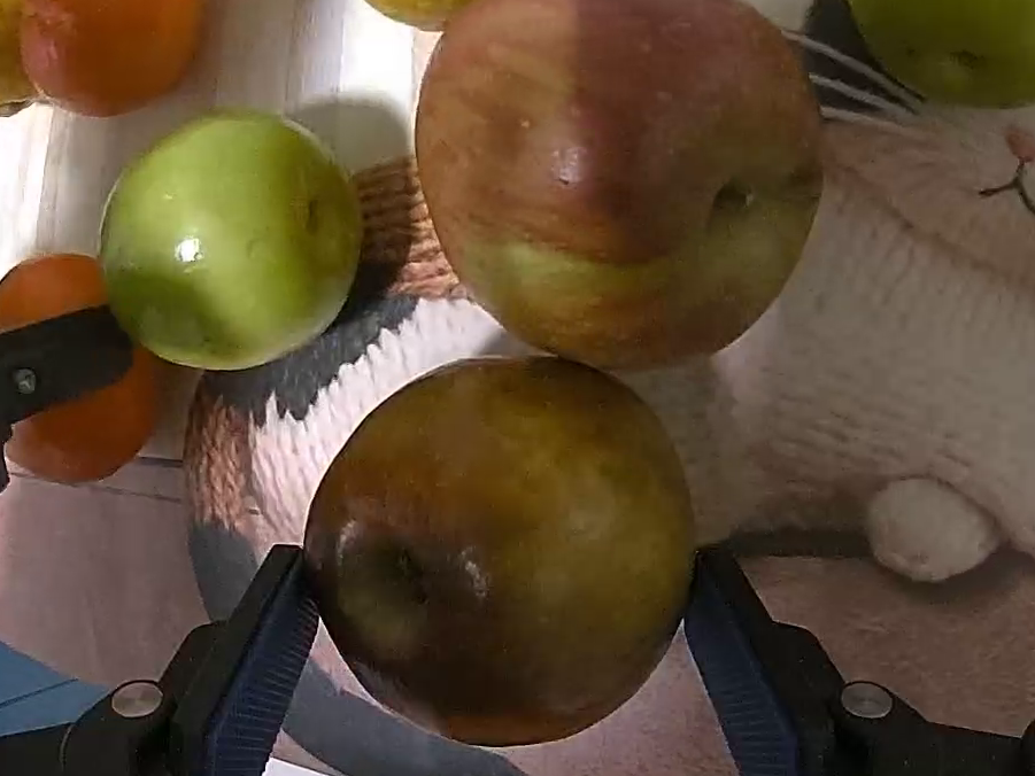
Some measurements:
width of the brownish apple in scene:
5.8 cm
